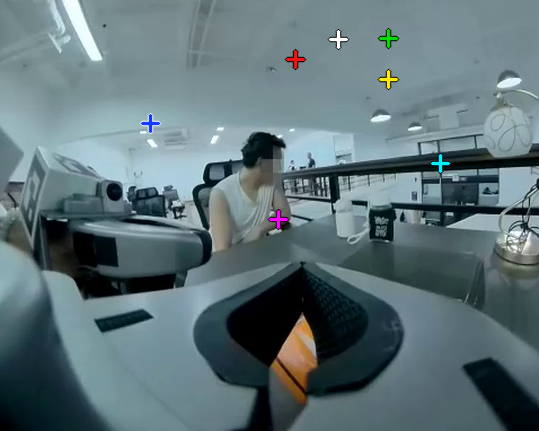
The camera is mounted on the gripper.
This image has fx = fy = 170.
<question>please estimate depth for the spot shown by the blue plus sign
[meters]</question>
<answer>3.02</answer>
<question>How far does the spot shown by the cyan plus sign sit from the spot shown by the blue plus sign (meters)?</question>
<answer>4.44</answer>
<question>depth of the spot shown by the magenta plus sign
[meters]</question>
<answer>0.96</answer>
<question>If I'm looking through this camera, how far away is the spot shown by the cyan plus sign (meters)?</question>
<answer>0.43</answer>
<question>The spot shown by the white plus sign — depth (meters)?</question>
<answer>1.93</answer>
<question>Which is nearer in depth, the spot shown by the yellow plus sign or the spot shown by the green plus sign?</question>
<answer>spot shown by the green plus sign</answer>
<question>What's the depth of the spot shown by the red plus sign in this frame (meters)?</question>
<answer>2.59</answer>
